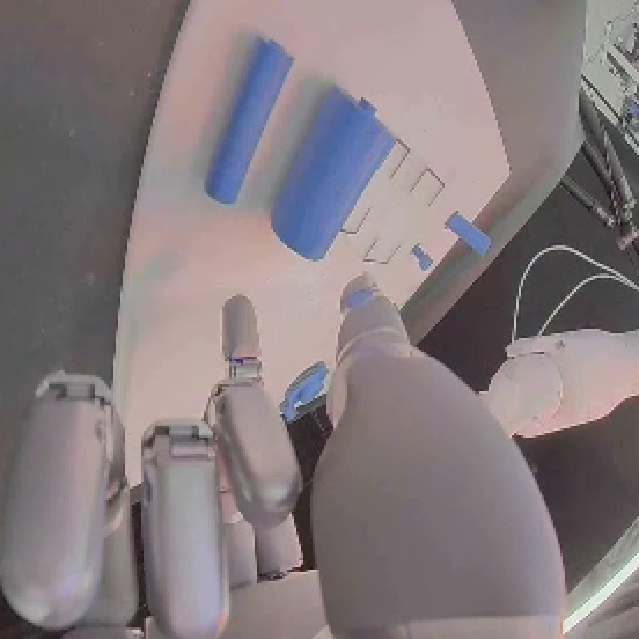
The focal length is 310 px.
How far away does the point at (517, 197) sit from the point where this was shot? 444 mm
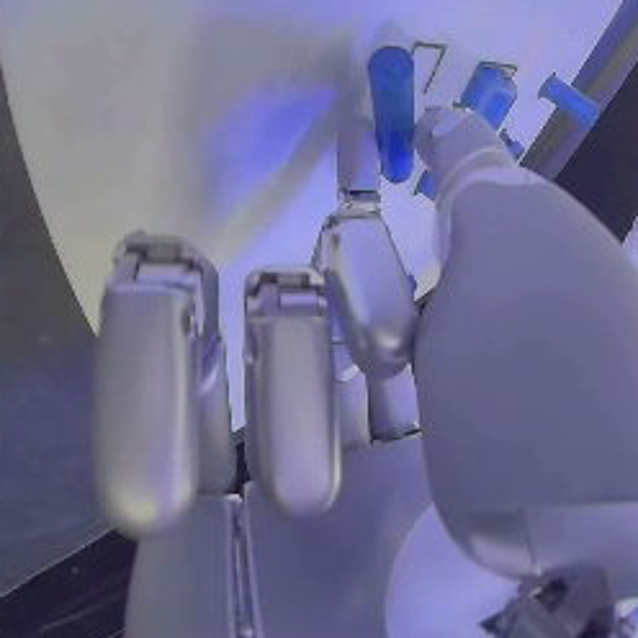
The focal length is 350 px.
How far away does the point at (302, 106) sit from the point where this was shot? 110 mm
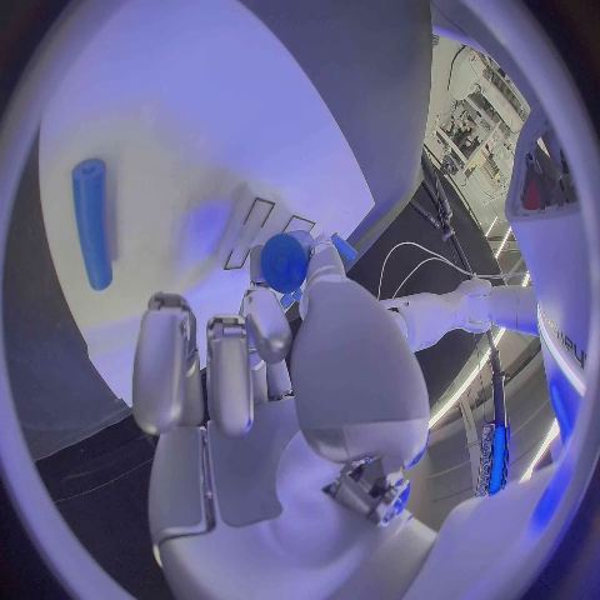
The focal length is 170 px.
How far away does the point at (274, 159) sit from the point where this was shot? 94 mm
